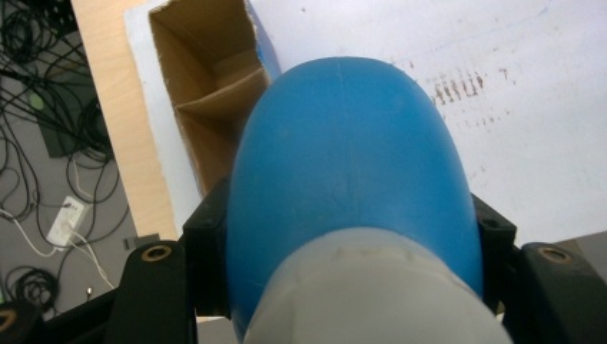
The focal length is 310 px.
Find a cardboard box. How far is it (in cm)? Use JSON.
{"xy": [214, 73], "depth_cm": 45.9}
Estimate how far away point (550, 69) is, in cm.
41.4
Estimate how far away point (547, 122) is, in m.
0.42
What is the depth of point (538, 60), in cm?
41.5
